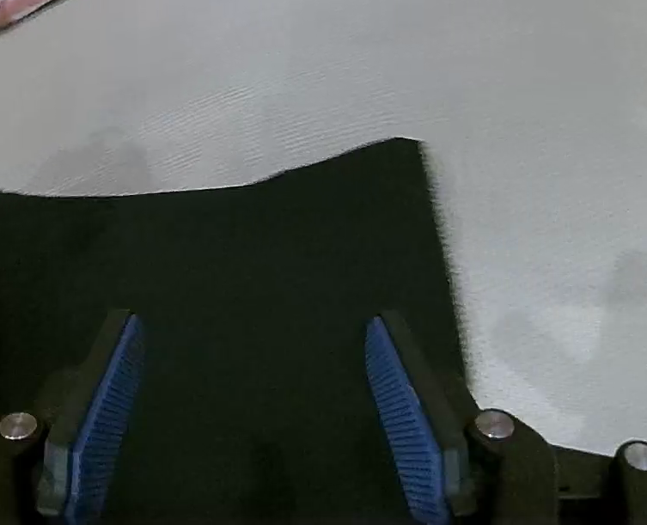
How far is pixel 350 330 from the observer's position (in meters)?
0.213

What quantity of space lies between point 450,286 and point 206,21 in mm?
266

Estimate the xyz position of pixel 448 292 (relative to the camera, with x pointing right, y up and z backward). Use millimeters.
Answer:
(51, -13, -211)

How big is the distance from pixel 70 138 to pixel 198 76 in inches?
4.10

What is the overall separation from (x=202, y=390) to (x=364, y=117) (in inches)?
6.19

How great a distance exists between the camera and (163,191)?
0.285m

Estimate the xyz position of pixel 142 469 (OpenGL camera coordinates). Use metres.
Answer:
(-0.072, -0.088, -0.200)

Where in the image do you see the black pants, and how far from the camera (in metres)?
[221,258], 0.243 metres

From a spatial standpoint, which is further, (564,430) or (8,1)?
(8,1)

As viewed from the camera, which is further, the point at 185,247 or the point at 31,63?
the point at 31,63

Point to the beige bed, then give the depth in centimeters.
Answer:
(645, 85), 22.5 centimeters

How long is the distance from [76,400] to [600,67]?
10.79 inches

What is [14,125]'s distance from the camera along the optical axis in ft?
1.211

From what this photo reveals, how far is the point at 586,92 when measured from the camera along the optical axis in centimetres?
23.5

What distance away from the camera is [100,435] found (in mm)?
82

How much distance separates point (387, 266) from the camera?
0.222 metres

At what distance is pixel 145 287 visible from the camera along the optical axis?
0.246m

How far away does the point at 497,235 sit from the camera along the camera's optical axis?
0.219 meters

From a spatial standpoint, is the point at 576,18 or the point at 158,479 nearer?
the point at 158,479
